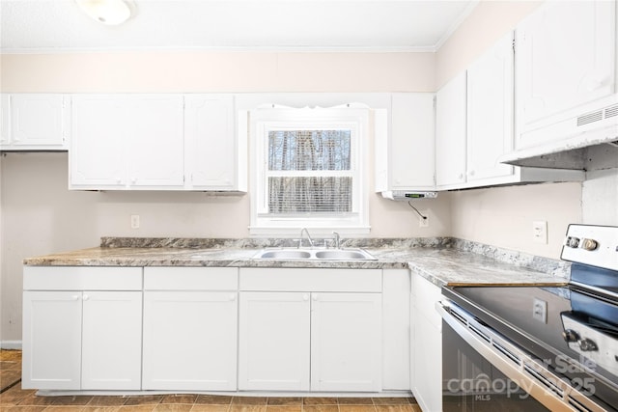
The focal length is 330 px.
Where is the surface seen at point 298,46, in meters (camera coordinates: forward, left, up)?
(2.60, 0.08, 1.25)

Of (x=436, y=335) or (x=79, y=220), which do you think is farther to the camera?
(x=79, y=220)

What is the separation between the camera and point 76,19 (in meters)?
2.25

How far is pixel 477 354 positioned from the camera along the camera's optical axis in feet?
3.62

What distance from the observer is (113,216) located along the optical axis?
2762 mm

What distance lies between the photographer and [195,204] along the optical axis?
108 inches

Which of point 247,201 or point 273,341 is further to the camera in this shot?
point 247,201

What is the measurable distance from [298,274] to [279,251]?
54 cm

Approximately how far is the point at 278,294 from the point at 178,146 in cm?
133

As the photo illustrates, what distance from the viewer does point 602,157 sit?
4.36 feet

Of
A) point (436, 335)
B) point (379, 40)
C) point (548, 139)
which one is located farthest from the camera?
point (379, 40)

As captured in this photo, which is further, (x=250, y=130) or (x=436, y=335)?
(x=250, y=130)

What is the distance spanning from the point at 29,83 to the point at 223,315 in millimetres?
2452

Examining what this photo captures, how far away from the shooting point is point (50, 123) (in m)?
2.50

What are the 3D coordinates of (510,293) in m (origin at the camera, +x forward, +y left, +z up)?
(1.28, -0.78, -0.34)

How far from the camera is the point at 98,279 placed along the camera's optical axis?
207 cm

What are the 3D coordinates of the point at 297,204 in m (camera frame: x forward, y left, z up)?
(2.87, 0.10, 0.02)

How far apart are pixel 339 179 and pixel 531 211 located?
4.78 feet

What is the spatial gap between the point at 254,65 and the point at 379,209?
60.6 inches

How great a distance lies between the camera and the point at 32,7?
2.12 metres

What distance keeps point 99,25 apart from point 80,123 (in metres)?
0.71

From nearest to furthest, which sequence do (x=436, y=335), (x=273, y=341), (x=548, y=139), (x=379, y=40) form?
(x=548, y=139) → (x=436, y=335) → (x=273, y=341) → (x=379, y=40)

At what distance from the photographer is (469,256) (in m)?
2.23
